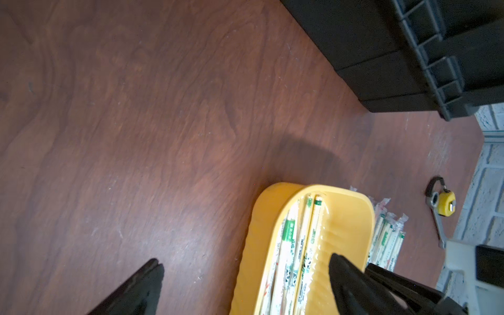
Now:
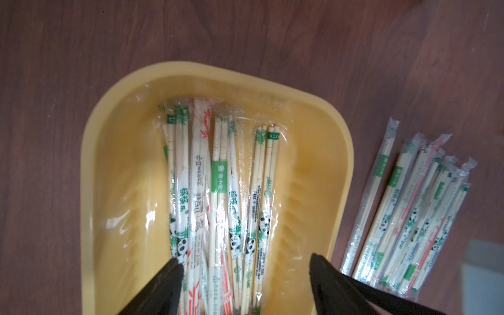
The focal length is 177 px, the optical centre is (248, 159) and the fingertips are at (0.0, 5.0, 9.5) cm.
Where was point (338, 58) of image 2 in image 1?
[317, 147]
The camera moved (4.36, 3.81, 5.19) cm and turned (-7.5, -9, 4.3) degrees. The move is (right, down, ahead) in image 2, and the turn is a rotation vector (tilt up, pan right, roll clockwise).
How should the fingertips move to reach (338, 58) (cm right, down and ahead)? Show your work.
Same point in image 1: (317, 147)
Lens distortion: small, but non-square pixels can throw off triangulation
Depth by eye ≈ 17.8 cm
Right of the camera ≈ 9.1 cm
Down from the camera ≈ -9.5 cm
From the fingertips = (right, down, depth) - fingertips = (9.1, -9.5, 17.8) - (0.0, 5.0, 9.5) = (9.1, -14.5, 8.3) cm
Would the fingertips close on that exact spot? no
